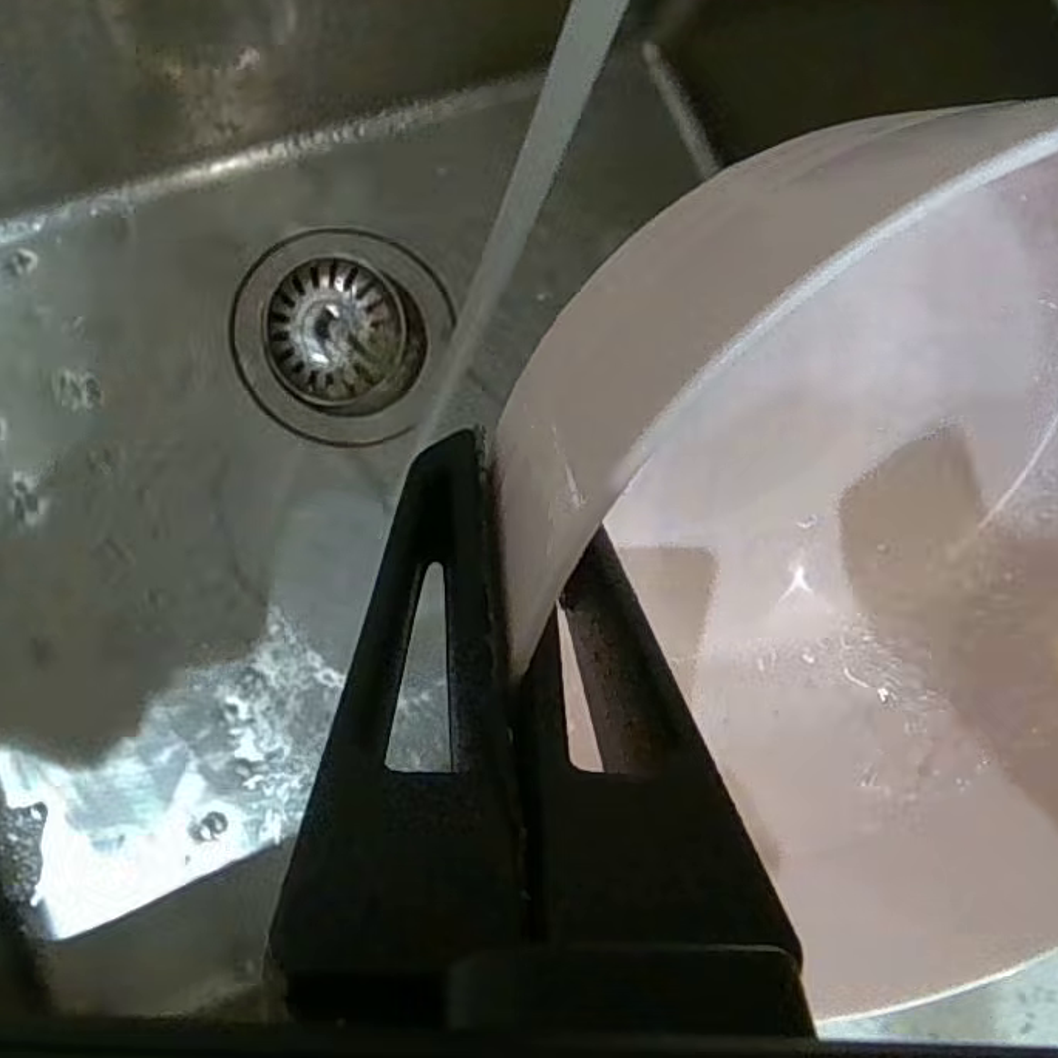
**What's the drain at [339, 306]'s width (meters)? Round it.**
Approximately 0.11 meters.

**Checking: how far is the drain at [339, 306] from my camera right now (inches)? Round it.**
Approximately 21 inches.

